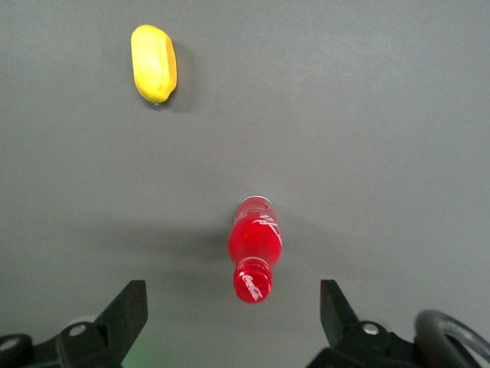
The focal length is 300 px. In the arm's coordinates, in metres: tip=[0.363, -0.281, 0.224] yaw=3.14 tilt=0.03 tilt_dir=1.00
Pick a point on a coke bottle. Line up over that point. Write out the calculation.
Coke bottle: at (254, 241)
Spot straight below the gripper: (241, 218)
Offset right in the picture ≈ 0.012 m
Offset up in the picture ≈ -0.011 m
Picture right, in the arm's axes = (cos(yaw), sin(yaw)) = (cos(3.14), sin(3.14)) = (-1.000, 0.002)
Picture up, in the arm's axes = (-sin(yaw), cos(yaw)) = (-0.002, -1.000)
Move = offset right · picture right + offset up · picture up = 0.012 · (-1.000, 0.002) + (-0.011) · (-0.002, -1.000) = (-0.012, 0.011) m
New position = tip + move = (0.363, -0.281) + (-0.012, 0.011) = (0.351, -0.270) m
Distance to move = √((-0.012)² + 0.011²) = 0.016 m
Lined up already (within 0.02 m)? 0.016 < 0.02, so yes
